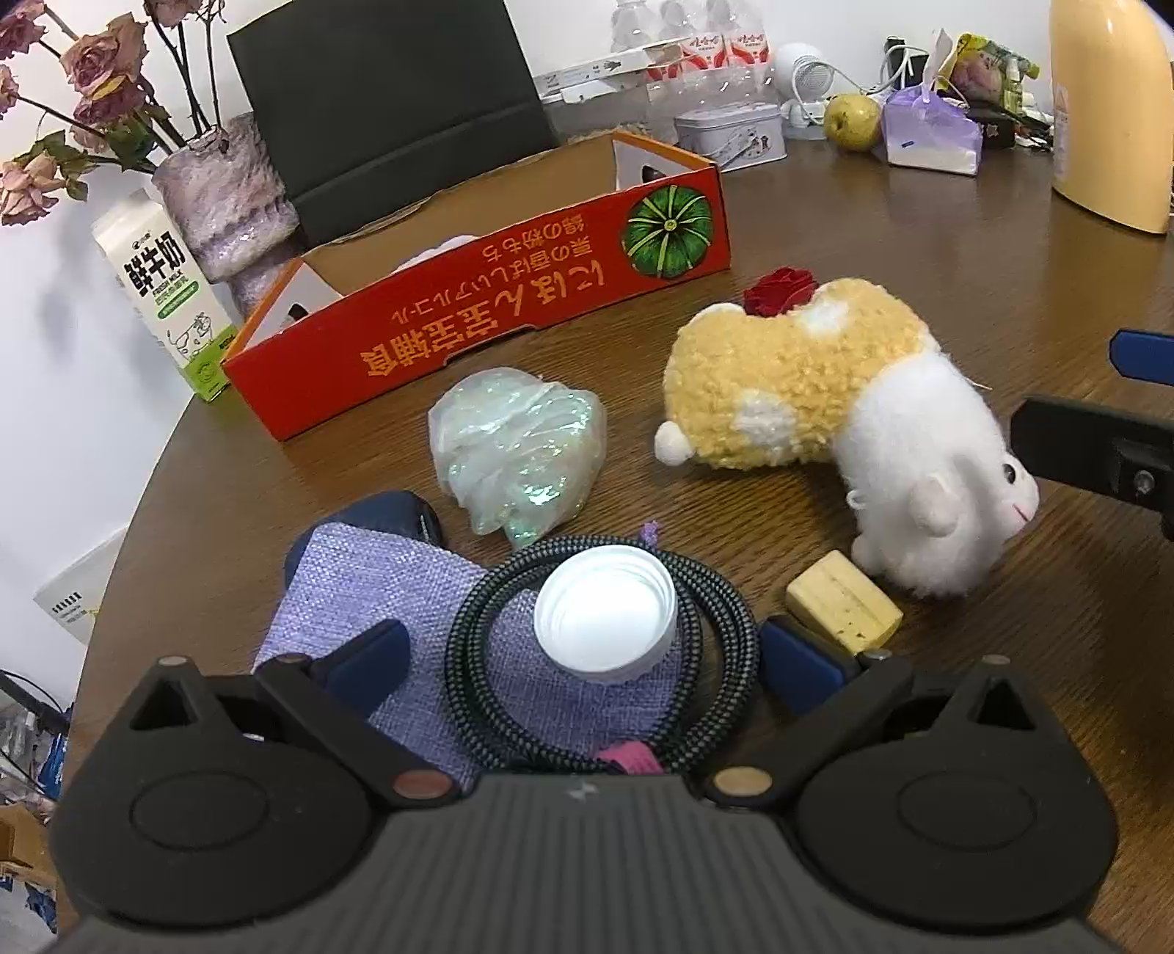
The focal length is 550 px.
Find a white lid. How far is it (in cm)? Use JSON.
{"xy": [604, 621], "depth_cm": 13.9}
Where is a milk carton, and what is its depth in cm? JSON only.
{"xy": [166, 293], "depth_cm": 38.5}
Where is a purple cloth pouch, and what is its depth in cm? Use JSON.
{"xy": [366, 587], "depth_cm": 16.9}
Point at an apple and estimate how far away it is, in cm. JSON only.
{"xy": [851, 122], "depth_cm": 43.2}
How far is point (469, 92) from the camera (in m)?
0.40
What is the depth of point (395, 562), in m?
0.17
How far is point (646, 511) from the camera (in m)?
0.20
